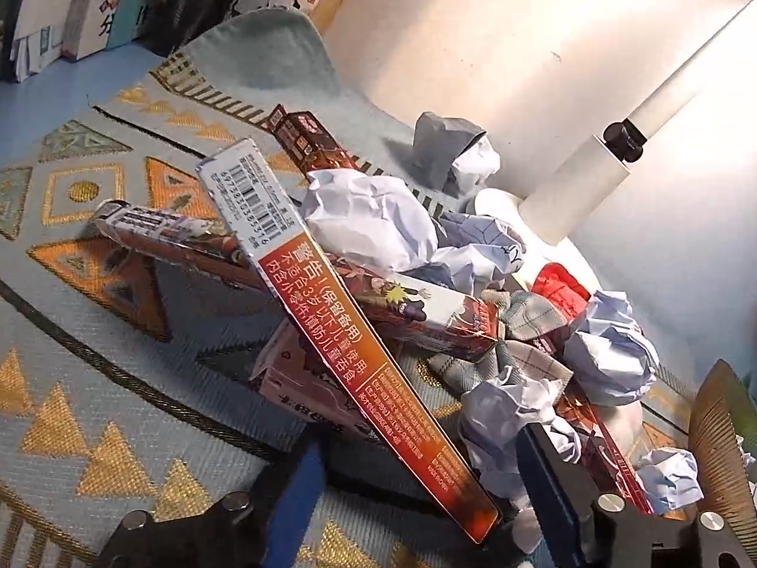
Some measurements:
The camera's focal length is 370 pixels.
(1) Edge to edge, how wide is the long orange box?
a: 0.074 meters
b: 0.017 meters
c: 0.035 meters
Solution: b
